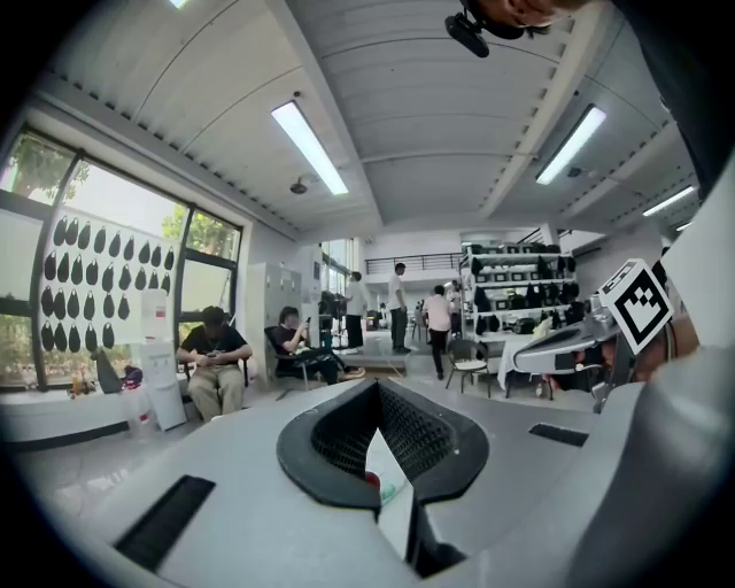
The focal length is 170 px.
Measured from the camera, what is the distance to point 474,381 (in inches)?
81.82

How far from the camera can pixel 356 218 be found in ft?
10.28

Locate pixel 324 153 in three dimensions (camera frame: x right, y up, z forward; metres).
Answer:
(-0.418, 1.235, 1.264)

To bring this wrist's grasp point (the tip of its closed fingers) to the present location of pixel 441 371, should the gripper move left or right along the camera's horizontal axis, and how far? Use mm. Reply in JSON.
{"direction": "right", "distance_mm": 1065}

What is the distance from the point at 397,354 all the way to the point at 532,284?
252.2 cm

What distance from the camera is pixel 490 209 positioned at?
2.38 metres

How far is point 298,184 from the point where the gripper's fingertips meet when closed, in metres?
2.12

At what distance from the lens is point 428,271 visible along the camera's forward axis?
612.6 centimetres

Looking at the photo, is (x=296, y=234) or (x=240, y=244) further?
(x=296, y=234)

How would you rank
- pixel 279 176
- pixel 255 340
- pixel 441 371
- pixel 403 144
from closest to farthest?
1. pixel 403 144
2. pixel 279 176
3. pixel 255 340
4. pixel 441 371

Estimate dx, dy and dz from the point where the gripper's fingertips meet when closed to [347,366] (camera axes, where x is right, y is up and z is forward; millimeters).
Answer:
(-321, -898, 2011)

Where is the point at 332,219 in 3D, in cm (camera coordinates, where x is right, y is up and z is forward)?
(-74.6, 139.1, 311.6)

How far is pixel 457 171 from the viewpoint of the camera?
1863mm

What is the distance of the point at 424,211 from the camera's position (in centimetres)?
291.9

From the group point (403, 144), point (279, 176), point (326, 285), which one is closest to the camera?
point (403, 144)

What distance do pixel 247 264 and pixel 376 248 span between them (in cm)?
442.1

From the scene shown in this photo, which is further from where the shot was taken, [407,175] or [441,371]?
[441,371]

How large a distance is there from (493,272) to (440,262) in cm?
404.6

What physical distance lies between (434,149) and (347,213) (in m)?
1.80

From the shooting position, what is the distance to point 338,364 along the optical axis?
1.97 m

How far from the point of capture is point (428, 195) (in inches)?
95.98

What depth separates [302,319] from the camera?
2.98 m

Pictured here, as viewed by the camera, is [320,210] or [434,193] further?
[320,210]

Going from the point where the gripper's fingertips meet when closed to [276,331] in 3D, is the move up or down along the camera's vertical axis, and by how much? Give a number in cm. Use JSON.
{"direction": "down", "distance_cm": 40.9}

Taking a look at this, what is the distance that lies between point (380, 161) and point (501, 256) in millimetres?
2130

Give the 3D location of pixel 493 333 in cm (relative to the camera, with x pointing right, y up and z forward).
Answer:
(177.5, -59.6, 221.2)

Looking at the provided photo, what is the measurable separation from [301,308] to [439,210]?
3031mm
